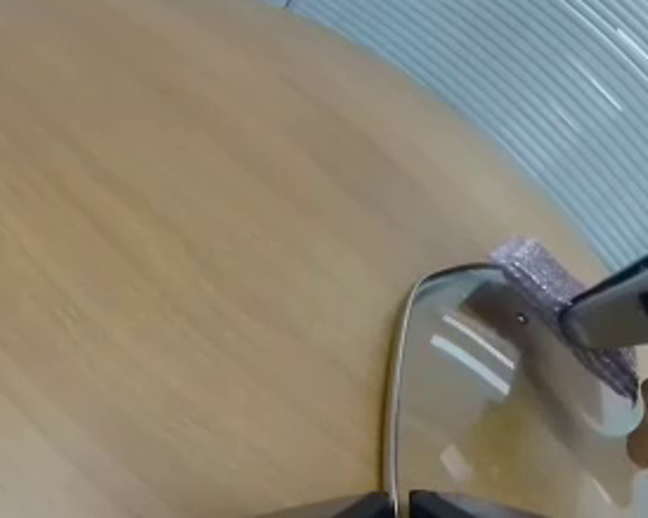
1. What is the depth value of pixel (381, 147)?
12.6 in.
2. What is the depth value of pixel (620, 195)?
22.0 in.
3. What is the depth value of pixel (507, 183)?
19.4 in.
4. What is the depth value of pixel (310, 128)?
10.8 in.
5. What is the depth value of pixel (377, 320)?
6.5 in.
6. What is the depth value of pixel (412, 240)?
9.2 in.
